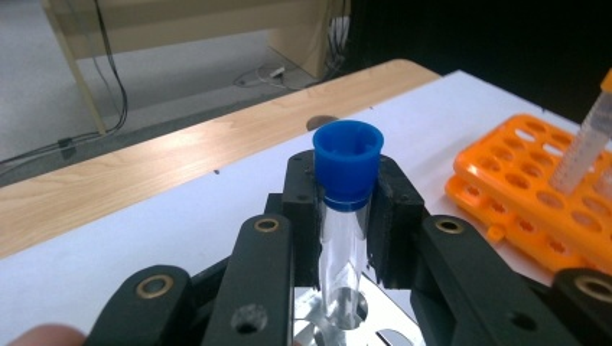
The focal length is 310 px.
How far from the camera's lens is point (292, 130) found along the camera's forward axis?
0.363m

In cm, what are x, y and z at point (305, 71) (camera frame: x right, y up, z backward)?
(-0.2, 61.4, -188.8)

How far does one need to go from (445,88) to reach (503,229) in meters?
0.251

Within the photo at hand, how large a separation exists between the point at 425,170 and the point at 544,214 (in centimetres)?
10.8

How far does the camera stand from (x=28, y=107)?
1.473 meters

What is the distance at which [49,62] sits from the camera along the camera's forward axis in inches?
71.15

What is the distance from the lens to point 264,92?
170.6 cm

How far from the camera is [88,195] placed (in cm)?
27.4

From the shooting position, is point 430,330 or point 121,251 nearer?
point 430,330

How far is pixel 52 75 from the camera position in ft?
5.576

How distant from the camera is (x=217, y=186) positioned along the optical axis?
0.866 feet

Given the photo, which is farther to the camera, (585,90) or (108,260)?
(585,90)

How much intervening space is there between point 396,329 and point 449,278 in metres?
0.067

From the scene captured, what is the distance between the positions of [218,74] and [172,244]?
1.773 m

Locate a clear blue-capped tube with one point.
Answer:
[347, 209]

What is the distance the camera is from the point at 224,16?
1350mm

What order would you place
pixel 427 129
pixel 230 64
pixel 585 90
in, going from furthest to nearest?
1. pixel 230 64
2. pixel 585 90
3. pixel 427 129

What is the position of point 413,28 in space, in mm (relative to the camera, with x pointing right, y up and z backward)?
(418, 563, -1208)
